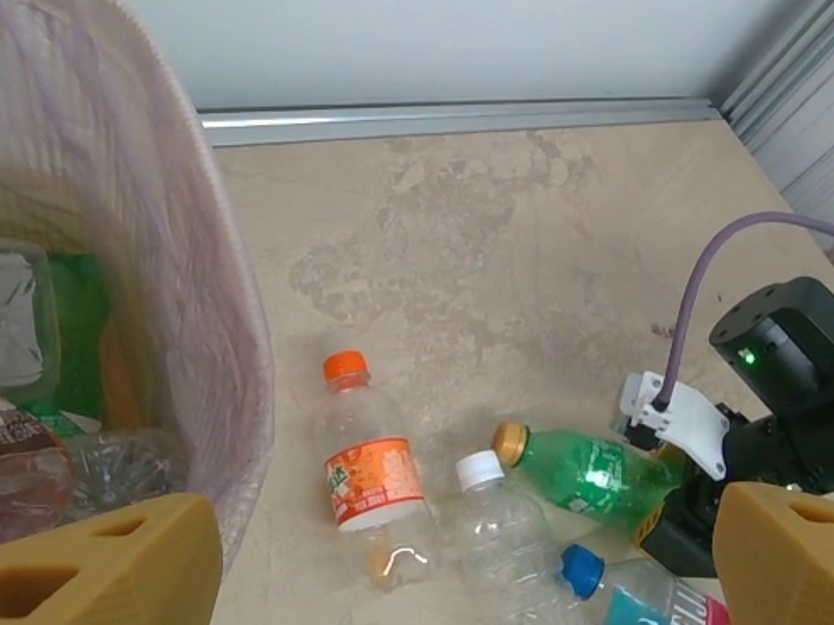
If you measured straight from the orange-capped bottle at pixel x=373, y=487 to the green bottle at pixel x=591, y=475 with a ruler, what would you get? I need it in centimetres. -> 15.8 centimeters.
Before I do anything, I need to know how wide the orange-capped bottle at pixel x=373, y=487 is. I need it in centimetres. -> 5.4 centimeters.
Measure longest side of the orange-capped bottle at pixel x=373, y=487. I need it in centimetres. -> 15.8 centimeters.
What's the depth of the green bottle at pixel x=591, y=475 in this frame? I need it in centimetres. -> 46.3 centimeters.
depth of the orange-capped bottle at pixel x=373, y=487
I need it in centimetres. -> 40.4 centimeters.
